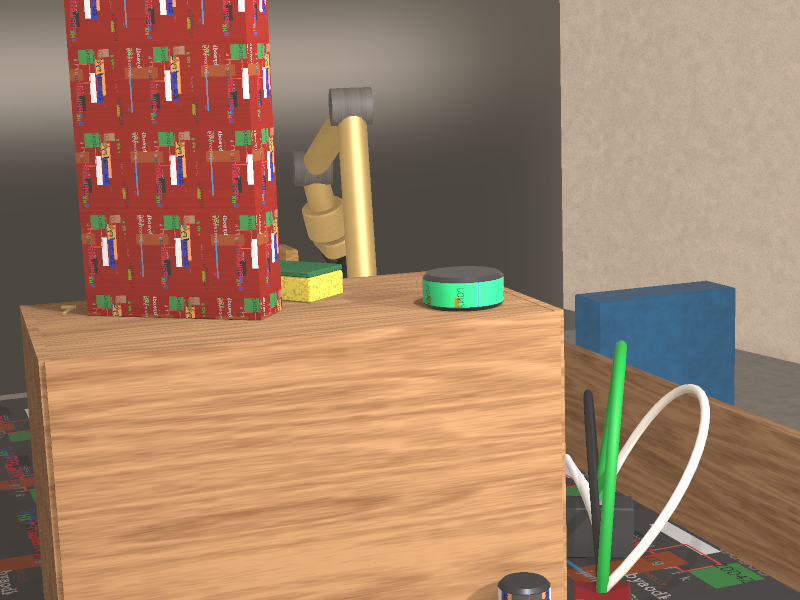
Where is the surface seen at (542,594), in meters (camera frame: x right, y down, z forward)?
(0.141, 0.292, 1.349)

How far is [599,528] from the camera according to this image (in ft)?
5.123

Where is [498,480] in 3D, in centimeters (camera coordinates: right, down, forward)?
(10.0, 18.4, 138.6)

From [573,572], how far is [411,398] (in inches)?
20.30

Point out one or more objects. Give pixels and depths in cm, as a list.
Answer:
- can (463, 288): 138.5 cm

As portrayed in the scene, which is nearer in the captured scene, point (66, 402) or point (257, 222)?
point (66, 402)

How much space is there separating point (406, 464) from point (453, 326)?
14.5cm

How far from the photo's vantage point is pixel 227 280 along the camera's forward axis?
1384 millimetres

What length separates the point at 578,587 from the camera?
1575mm

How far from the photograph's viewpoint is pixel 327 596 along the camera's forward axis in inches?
53.01

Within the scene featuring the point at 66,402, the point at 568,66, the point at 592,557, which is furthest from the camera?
the point at 568,66

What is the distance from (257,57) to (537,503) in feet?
1.757

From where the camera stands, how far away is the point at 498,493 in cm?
138.9

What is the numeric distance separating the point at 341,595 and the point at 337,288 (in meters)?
0.344

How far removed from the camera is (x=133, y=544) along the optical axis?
1275 mm

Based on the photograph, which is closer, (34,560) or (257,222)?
(257,222)

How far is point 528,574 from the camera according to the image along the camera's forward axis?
1.384 metres

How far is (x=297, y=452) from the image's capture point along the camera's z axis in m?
1.313
